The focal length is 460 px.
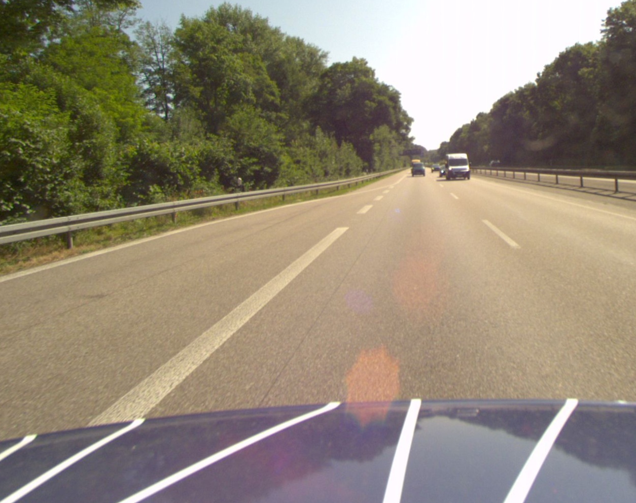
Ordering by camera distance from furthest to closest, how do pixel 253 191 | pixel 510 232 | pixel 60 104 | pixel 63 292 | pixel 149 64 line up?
pixel 149 64 > pixel 60 104 > pixel 253 191 > pixel 510 232 > pixel 63 292

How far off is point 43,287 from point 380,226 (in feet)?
24.1

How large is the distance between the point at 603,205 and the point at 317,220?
991cm

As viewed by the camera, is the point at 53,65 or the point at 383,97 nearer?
the point at 53,65

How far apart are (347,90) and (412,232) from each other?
51.0m

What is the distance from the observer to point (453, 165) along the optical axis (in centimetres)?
4266

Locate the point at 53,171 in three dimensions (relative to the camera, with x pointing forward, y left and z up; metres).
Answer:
(12.69, 6.21, 2.08)

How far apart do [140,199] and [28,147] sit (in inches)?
184

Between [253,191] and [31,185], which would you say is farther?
[253,191]

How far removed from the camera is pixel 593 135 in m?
51.0

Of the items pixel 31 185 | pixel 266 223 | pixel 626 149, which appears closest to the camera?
pixel 31 185

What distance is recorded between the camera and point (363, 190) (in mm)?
30651

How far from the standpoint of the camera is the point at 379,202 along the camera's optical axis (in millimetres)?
20343

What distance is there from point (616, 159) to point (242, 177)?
45157mm

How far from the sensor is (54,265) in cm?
1028

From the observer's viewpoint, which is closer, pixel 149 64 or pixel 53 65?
pixel 53 65

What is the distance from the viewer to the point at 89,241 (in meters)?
12.5

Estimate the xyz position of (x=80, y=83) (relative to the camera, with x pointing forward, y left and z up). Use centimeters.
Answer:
(3557, 1641, 1217)

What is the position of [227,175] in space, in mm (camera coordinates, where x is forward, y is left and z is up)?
(19963, 3516, 3216)

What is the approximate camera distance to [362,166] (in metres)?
50.9

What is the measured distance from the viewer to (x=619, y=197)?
15.5 meters

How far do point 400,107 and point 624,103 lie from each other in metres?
29.1

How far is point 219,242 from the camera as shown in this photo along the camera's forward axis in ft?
38.2
